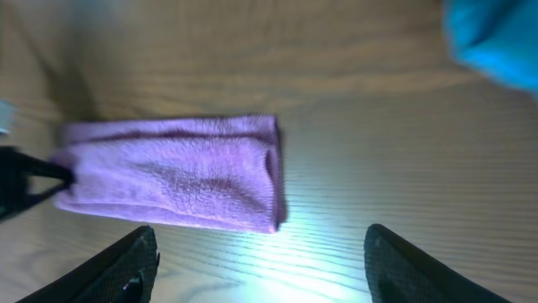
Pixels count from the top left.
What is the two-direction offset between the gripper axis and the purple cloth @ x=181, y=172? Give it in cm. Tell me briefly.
The gripper should go 8.5cm to the left and 9.4cm down.
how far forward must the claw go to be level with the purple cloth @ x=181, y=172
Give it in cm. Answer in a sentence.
The approach depth from the fingertips to the purple cloth @ x=181, y=172 is about 20.5cm.
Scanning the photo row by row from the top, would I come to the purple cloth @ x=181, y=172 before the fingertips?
Yes.
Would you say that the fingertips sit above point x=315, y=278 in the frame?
Yes.
